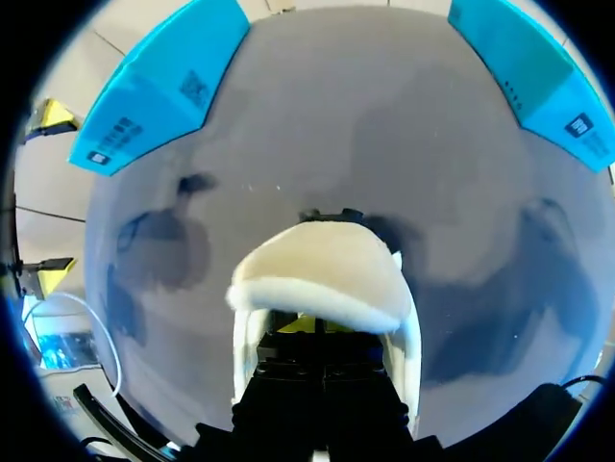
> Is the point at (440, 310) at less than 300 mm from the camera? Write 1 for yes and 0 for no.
1
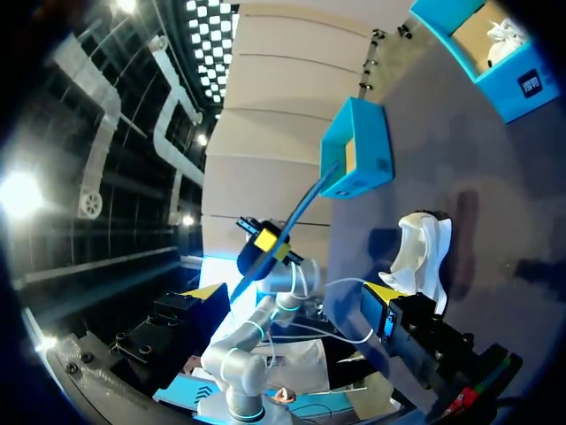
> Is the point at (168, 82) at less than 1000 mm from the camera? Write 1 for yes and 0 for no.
0
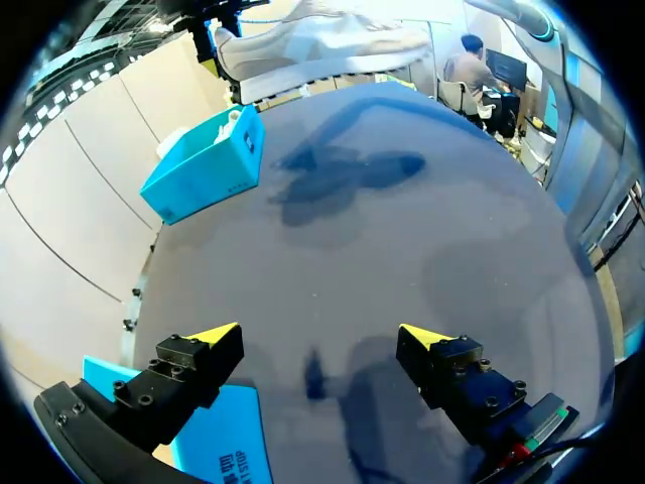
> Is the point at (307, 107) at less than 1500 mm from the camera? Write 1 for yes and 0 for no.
1
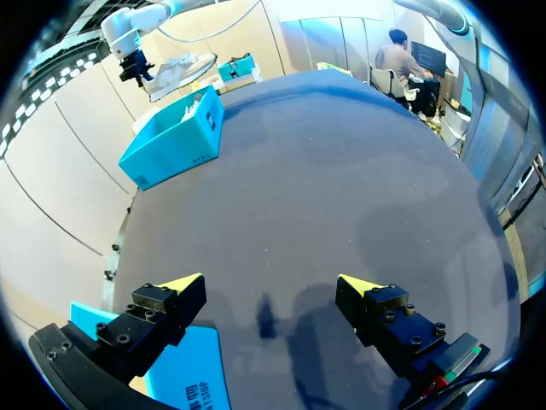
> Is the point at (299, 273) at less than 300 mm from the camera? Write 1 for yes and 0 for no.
1
